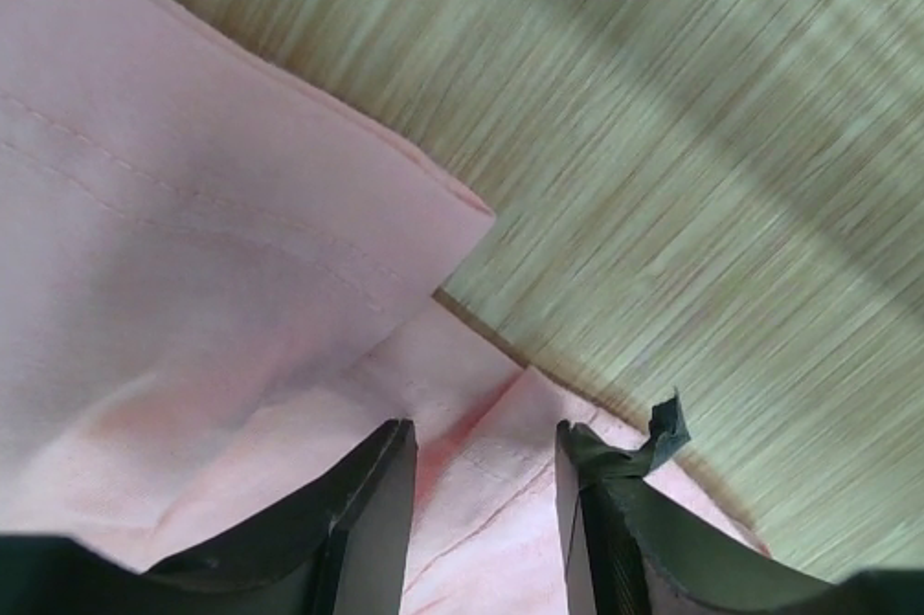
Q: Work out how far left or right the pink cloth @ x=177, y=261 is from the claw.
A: From here, 52 mm to the left.
